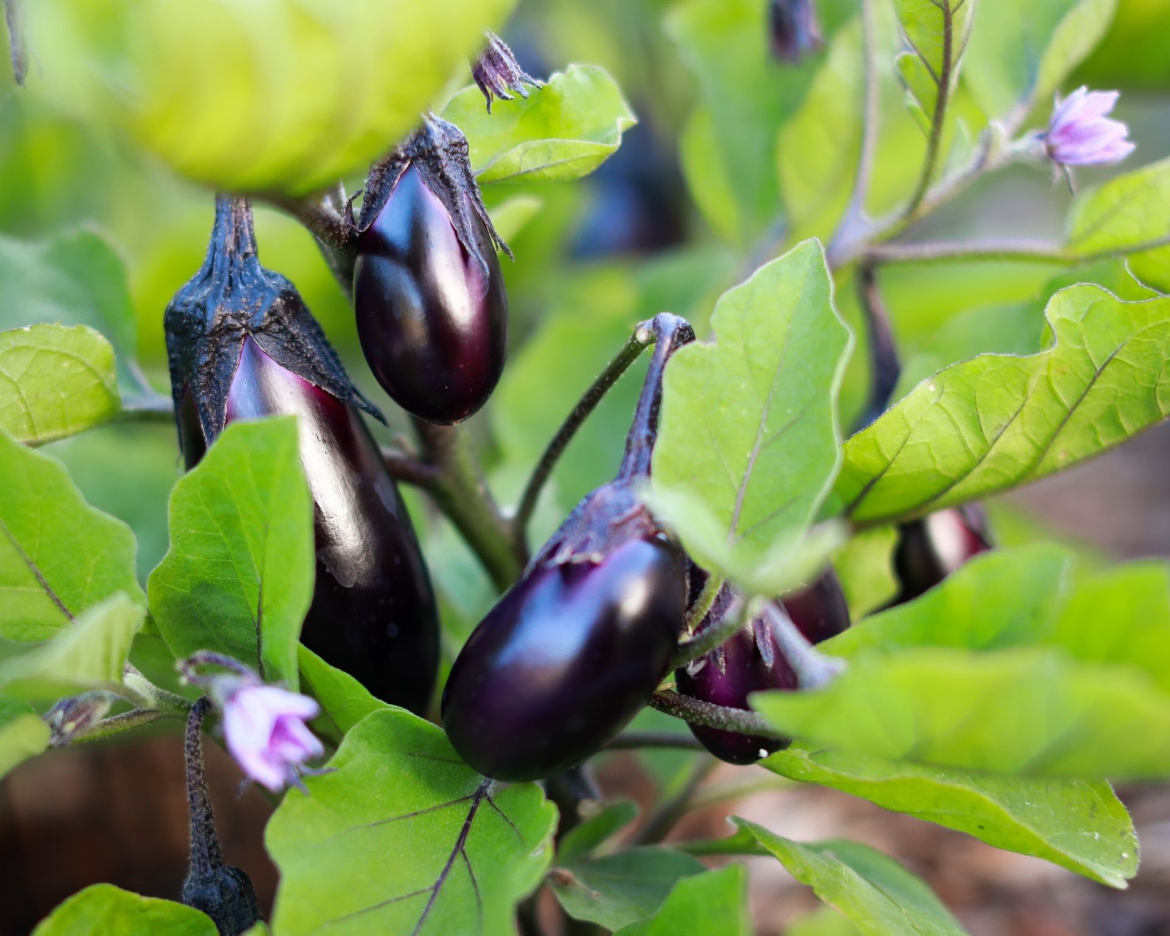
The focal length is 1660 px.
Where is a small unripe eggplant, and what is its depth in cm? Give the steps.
Location: (337, 452)
Edges: (218, 203), (425, 708)
Apparent size = √((425 − 218)² + (708 − 203)²) = 546 px
Actual size ≈ 14.4 cm
Distance from the camera = focal length × actual size ÷ apparent size = 1660 × 14.4 ÷ 546 = 43.8 cm
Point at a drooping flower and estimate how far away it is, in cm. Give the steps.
Location: (260, 721)
Edges: (200, 653), (302, 788)
Apparent size = √((302 − 200)² + (788 − 653)²) = 169 px
Actual size ≈ 4.0 cm
Distance from the camera = focal length × actual size ÷ apparent size = 1660 × 4.0 ÷ 169 = 39.3 cm
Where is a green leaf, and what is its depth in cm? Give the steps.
Location: (989, 806)
Edges: (764, 760), (1136, 845)
Apparent size = √((1136 − 764)² + (845 − 760)²) = 382 px
Actual size ≈ 9.3 cm
Distance from the camera = focal length × actual size ÷ apparent size = 1660 × 9.3 ÷ 382 = 40.4 cm
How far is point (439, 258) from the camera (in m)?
0.409
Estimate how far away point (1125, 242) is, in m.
0.526
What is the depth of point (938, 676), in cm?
33.2
